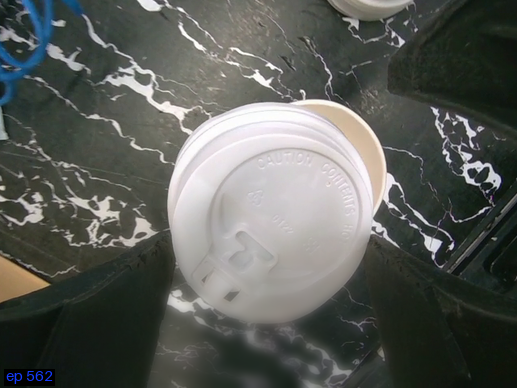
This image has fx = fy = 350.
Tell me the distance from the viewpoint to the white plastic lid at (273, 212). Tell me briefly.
Roughly 5.1 inches from the viewpoint.

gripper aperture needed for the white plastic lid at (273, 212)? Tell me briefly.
It measures about 3.1 inches.

